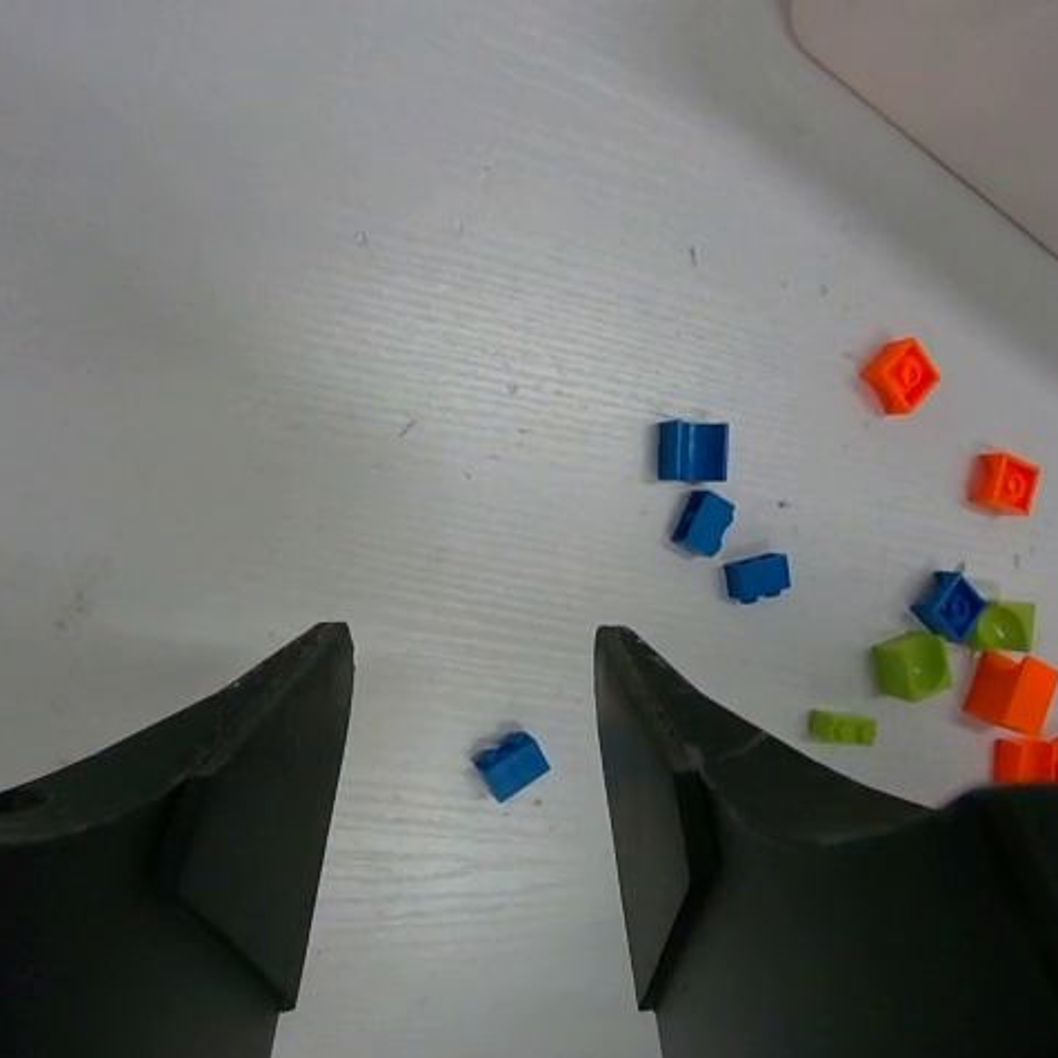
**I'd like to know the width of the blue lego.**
17 millimeters

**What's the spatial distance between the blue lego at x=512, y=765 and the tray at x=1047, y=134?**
216 millimeters

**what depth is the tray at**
227 millimeters

